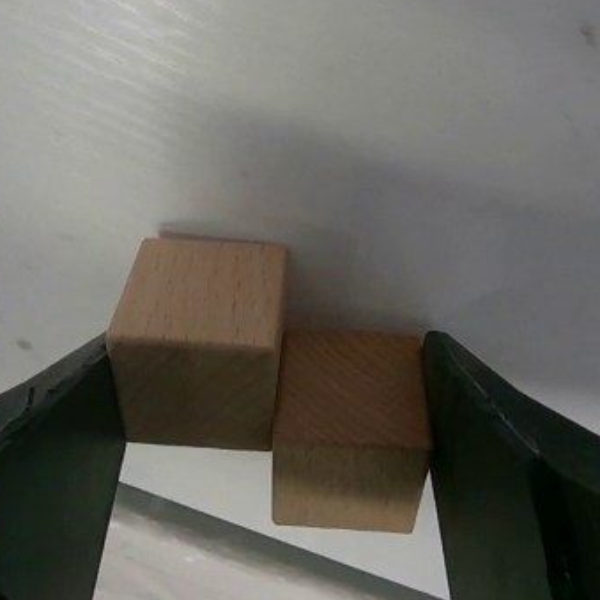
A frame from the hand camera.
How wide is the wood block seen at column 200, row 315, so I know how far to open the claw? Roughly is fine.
About 3 cm.
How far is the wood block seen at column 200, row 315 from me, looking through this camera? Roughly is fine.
The camera is 13 cm from the wood block seen at column 200, row 315.
